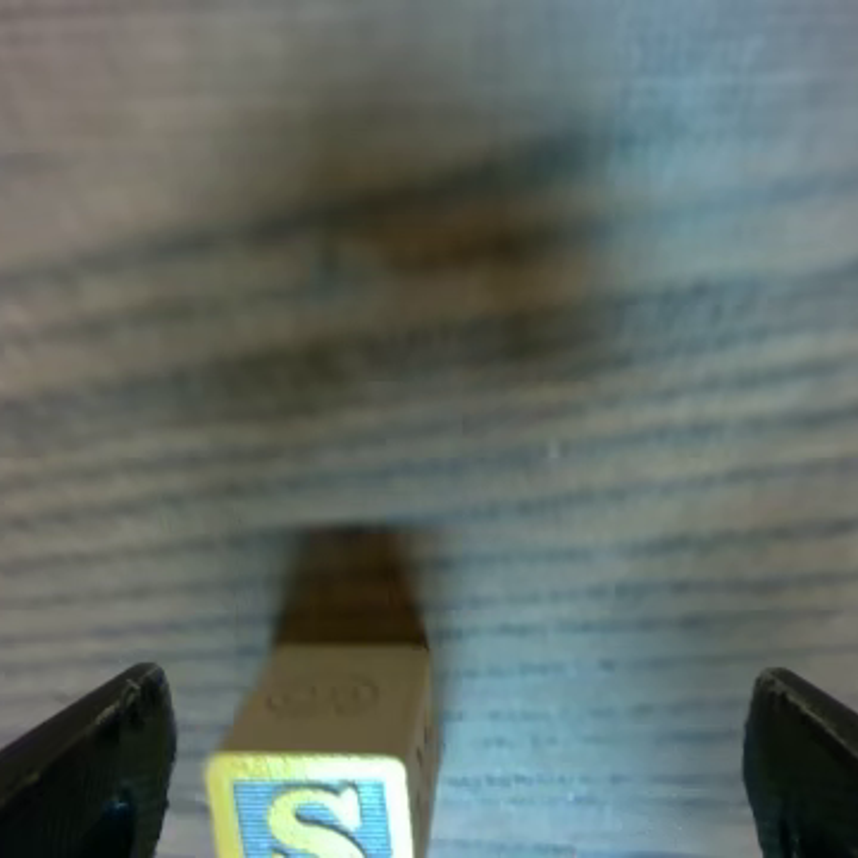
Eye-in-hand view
Compared with the jaws, is the yellow-faced cube on the left or the right?
Answer:
left
How far in front of the tool tip does the yellow-faced cube sit along the gripper's axis, ignoring sideways offset? A rough figure will do.
Answer:
6 mm
